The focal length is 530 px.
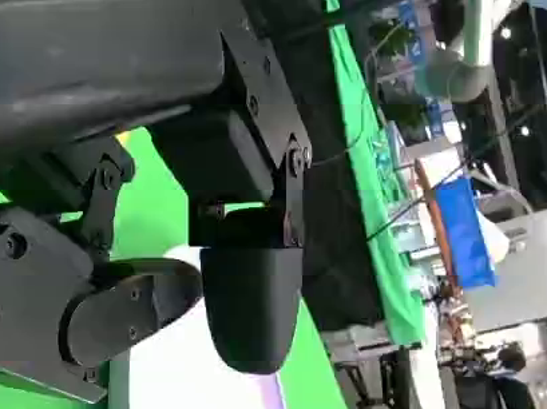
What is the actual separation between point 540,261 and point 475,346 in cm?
442.7

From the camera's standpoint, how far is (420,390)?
47.18 inches

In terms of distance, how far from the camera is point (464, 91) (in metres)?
1.61

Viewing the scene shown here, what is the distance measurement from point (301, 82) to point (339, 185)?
204 mm

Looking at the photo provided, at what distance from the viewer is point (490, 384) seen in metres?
3.70

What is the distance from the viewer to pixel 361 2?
2.871ft

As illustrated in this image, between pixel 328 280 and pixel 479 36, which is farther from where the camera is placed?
pixel 479 36

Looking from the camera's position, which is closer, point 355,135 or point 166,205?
point 166,205

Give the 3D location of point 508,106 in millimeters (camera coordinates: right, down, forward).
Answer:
(2551, -1067, 5979)

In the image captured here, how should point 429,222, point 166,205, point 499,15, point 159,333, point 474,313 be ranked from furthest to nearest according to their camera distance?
1. point 499,15
2. point 474,313
3. point 429,222
4. point 166,205
5. point 159,333

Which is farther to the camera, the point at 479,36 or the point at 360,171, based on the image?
the point at 479,36

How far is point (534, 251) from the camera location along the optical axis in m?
1.55

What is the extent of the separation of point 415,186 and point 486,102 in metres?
5.20

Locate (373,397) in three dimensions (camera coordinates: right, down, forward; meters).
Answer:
(0.731, 1.422, 3.838)

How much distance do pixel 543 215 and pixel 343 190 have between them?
1.00 meters

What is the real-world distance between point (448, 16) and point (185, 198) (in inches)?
203.82

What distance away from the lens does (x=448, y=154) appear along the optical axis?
2.15 m

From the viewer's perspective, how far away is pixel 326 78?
3.075 ft

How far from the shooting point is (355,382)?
3832 millimetres

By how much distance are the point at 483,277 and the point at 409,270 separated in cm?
15.5

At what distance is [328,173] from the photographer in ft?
3.29

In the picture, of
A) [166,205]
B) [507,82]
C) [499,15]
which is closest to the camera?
[166,205]

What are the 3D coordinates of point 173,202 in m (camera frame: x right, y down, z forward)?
(-0.071, -0.001, 0.370)
